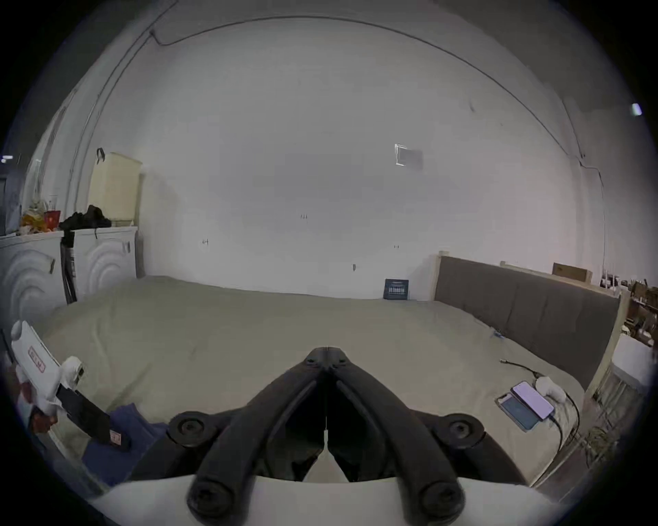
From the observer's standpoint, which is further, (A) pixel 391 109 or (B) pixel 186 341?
(A) pixel 391 109

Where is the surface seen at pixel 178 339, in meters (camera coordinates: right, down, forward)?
(-0.468, 0.236, 0.456)

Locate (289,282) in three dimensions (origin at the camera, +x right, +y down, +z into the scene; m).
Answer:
(-0.247, 0.119, 1.183)

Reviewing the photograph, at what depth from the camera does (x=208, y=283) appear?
113.7 centimetres

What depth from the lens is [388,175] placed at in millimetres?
1149

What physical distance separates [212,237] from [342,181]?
897 millimetres

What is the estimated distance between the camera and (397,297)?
1.26m

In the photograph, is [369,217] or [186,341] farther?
[369,217]

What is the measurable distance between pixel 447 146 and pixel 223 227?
171.5 cm

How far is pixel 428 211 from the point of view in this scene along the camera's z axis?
47.39 inches

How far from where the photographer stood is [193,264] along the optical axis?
111.1cm

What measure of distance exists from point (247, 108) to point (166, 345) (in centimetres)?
144.4

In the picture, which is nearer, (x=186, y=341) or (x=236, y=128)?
(x=186, y=341)

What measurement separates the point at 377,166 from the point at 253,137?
83.8 centimetres

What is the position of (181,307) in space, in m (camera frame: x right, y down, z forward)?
(-0.644, 0.192, 0.679)

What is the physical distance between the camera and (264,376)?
40.5 centimetres

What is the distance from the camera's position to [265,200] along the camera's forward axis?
3.630 ft

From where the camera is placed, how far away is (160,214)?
1035mm

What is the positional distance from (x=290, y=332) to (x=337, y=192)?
2.797 ft

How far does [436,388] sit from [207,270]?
1.34 m

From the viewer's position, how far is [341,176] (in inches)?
44.36
